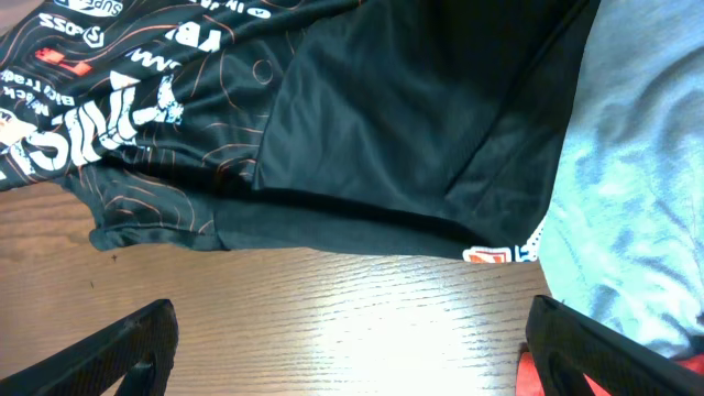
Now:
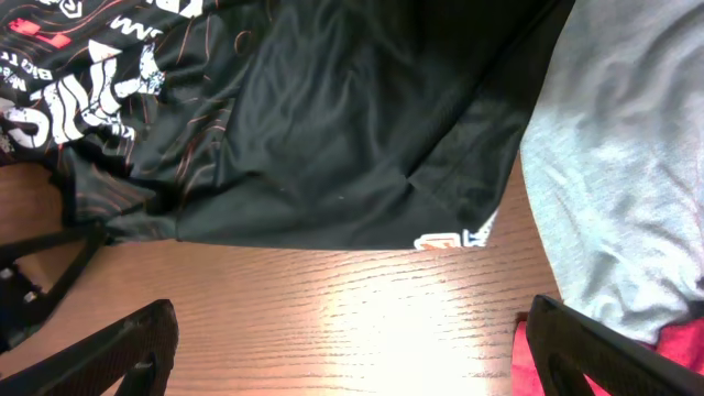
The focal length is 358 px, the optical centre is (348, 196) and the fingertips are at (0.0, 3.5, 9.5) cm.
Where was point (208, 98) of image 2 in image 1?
[229, 125]
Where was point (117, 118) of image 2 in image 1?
[133, 142]
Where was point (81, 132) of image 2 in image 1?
[100, 155]
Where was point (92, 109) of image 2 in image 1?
[110, 134]
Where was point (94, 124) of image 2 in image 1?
[111, 148]
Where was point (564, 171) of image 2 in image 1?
[565, 205]
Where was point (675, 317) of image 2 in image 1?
[677, 351]
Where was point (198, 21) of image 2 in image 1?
[214, 56]
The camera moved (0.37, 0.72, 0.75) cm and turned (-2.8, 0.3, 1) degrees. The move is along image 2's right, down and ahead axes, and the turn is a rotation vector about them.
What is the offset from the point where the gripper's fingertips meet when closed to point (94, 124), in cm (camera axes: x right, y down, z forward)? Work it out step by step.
Same point in image 1: (111, 148)
Lens distortion: small
Corrected for the turn = (111, 148) rotated by (2.8, -0.3, -1) degrees = (106, 134)
Parallax in x = 106 - 94 = 12 px
Pixels from centre = 106 - 348 = -242 px
Depth = (focal length * move right - pixels from centre * move ahead) / parallax = (358 * 0.37 - (-242) * 0.75) / 12 = (132.46 - (-181.5)) / 12 = 313.96 / 12 = 26.2 cm
Right of the camera ~ -18.9 cm
Down from the camera ~ -5.3 cm
Offset = (right, down, depth) - fingertips = (-18.9, -5.3, 26.2) - (0.0, 3.5, 9.5) = (-18.9, -8.8, 16.7) cm
Between the fingers? no
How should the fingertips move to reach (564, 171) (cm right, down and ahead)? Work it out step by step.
Same point in image 1: (565, 205)
Lens distortion: small, but the shift is too small to rely on once the turn is undone
Depth ~ 18.9 cm
Right of the camera = (x - centre x) * depth / focal length = (564 - 348) * 18.9 / 358 = 11.4 cm
Down from the camera = (y - centre y) * depth / focal length = (171 - 196) * 18.9 / 358 = -1.3 cm
Offset = (right, down, depth) - fingertips = (11.4, -1.3, 18.9) - (0.0, 3.5, 9.5) = (11.4, -4.8, 9.4) cm
Between the fingers? no
